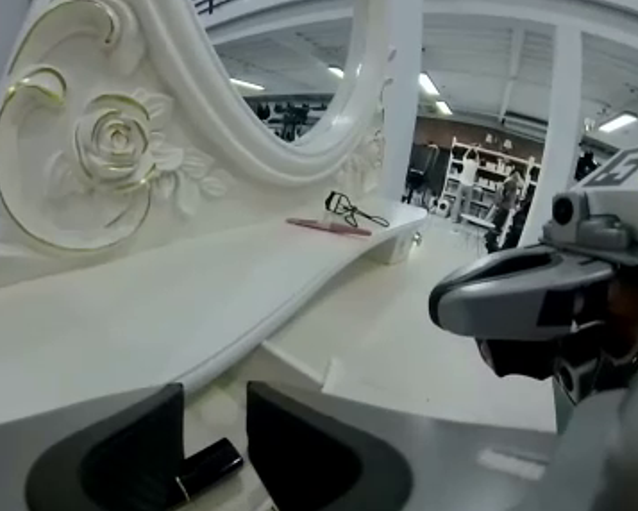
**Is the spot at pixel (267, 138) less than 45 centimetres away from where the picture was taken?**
yes

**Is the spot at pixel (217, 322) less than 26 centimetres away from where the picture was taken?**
yes

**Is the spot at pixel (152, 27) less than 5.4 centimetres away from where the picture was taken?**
no

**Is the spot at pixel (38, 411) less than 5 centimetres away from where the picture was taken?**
no

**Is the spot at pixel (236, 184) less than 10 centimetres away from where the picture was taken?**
no

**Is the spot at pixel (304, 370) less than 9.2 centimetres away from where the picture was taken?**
no

